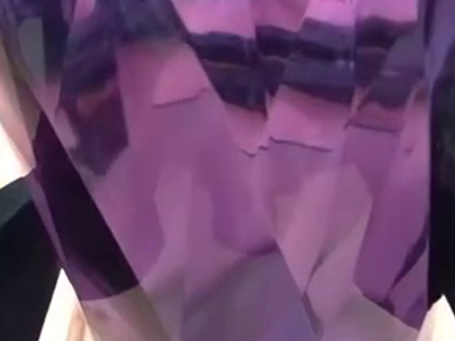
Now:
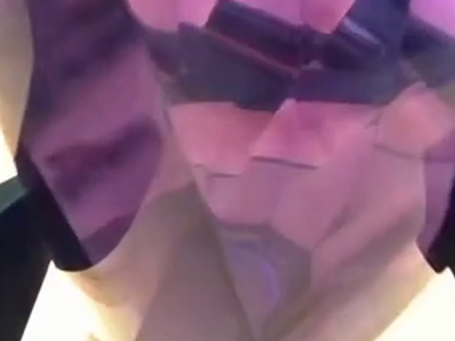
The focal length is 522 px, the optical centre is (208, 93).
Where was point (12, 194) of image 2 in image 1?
on the gripper
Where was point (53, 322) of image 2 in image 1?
hidden
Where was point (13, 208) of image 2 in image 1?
on the gripper
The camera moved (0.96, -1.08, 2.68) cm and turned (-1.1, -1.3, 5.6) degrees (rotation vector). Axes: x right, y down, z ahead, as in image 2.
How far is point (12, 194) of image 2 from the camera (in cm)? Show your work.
In image 1: it moves with the camera, so can't triangulate
Depth ≈ 8.7 cm
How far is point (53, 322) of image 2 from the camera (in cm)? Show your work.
In image 1: hidden, so can't triangulate
Depth ≈ 27.4 cm
